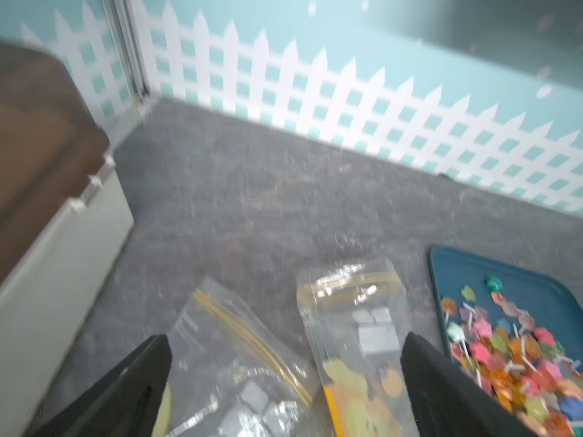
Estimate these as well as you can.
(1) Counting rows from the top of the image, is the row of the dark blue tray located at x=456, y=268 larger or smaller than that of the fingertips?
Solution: smaller
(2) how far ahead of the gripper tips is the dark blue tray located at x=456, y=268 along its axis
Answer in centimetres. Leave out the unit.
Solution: 27.3
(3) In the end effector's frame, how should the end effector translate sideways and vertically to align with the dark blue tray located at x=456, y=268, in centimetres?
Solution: right by 29.8 and down by 18.5
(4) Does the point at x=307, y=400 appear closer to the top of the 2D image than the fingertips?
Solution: no
